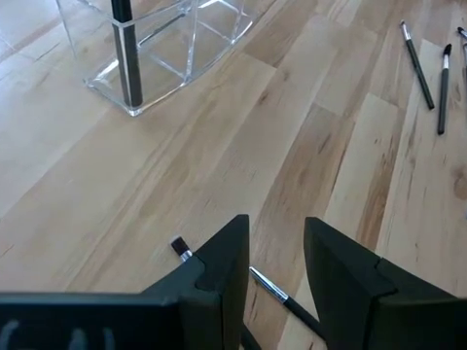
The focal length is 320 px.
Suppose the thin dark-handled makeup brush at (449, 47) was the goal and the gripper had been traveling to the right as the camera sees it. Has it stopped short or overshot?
stopped short
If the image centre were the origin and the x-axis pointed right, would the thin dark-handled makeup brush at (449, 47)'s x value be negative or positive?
positive
